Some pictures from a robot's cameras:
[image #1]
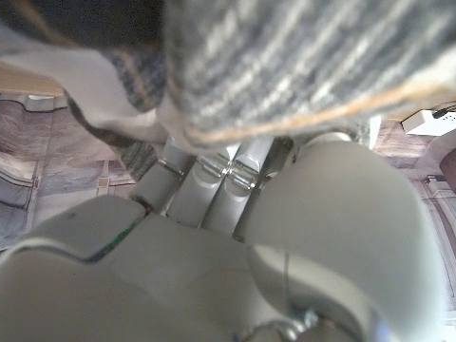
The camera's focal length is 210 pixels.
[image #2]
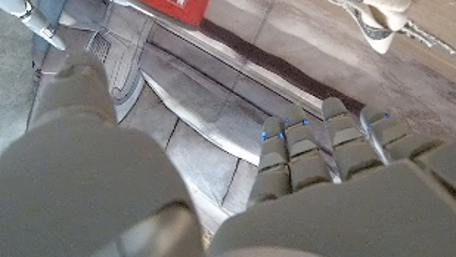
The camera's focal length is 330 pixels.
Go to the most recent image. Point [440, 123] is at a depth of 61.4 cm.
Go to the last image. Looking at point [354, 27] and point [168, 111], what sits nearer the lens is point [354, 27].
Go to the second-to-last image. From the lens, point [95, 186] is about 52.8 cm away.
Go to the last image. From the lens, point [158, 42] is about 88.2 cm away.
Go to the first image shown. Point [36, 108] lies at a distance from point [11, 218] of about 28.8 cm.
